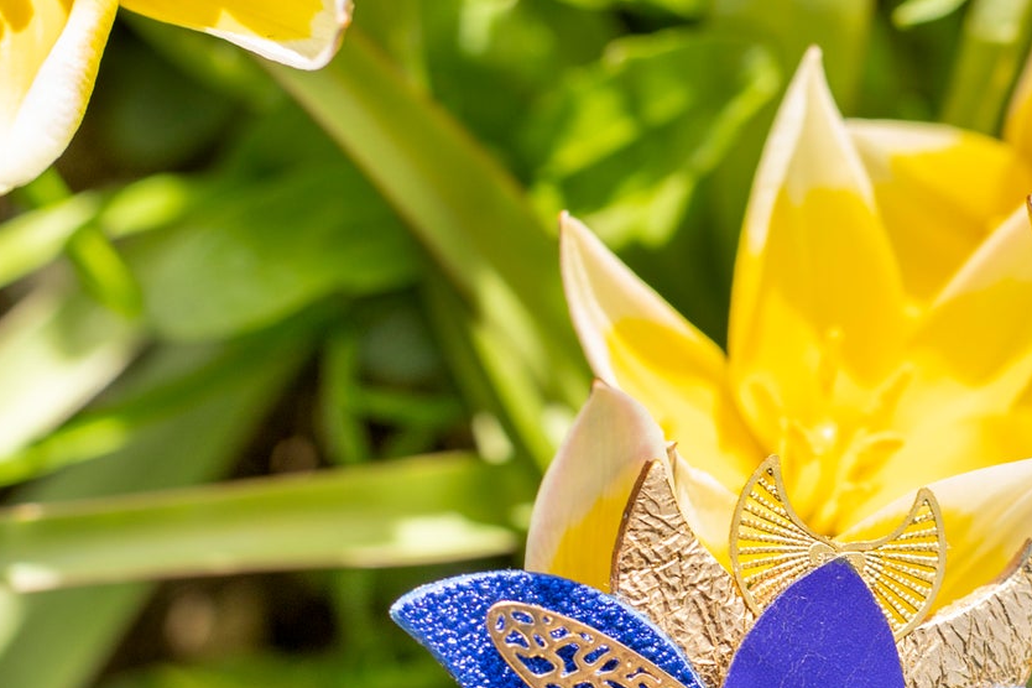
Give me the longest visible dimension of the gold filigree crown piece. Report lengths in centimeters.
1.5
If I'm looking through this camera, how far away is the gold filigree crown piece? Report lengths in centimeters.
16.3
